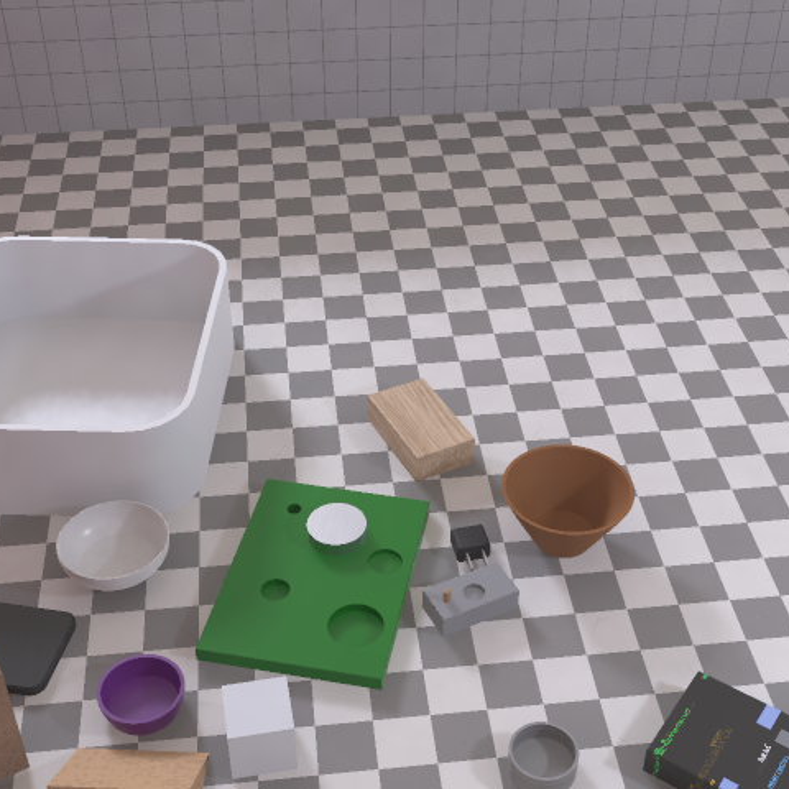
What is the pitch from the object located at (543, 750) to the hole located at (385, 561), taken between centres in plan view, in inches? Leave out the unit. 8.1
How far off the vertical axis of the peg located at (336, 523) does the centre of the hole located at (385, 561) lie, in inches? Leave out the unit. 1.9
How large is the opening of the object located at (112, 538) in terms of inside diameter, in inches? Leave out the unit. 3.2
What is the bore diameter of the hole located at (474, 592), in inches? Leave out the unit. 0.6
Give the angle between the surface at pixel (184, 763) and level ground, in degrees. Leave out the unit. 35
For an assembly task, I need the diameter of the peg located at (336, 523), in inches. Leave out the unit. 1.8
